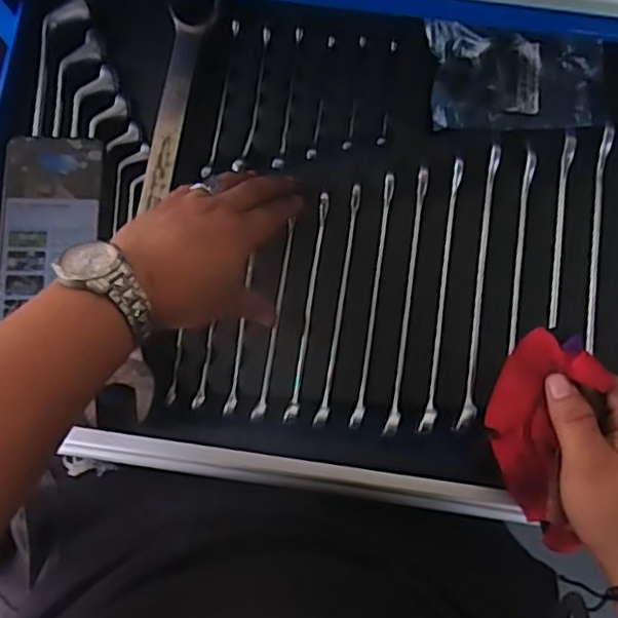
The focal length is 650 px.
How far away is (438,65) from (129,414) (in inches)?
14.74

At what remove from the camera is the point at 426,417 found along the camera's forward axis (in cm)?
47.8

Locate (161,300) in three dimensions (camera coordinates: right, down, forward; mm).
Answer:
(-91, -5, 402)

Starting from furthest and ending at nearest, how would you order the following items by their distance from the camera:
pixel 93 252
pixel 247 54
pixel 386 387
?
1. pixel 247 54
2. pixel 386 387
3. pixel 93 252

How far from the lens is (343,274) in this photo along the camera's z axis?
506 mm

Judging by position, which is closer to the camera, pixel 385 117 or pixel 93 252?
pixel 93 252

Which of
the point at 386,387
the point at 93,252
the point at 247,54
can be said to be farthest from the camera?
the point at 247,54

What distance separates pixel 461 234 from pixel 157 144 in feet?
0.82

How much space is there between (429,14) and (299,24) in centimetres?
10.9

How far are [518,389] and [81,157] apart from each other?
371mm

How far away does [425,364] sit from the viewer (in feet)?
1.61

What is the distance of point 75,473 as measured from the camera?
18.96 inches

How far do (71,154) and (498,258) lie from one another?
0.35m

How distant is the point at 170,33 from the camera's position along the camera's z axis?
1.748 ft

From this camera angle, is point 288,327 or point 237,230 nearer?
point 237,230

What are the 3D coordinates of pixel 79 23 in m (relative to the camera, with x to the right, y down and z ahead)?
(-0.193, -0.241, 0.546)

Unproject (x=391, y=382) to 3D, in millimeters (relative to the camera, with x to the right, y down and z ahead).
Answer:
(62, 55, 488)

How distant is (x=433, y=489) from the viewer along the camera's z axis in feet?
1.53

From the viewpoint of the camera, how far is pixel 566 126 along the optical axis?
509 mm

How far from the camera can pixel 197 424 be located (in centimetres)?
48.3

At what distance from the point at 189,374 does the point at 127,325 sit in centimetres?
11.6

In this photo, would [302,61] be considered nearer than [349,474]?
No

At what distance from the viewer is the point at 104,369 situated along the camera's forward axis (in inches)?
14.98
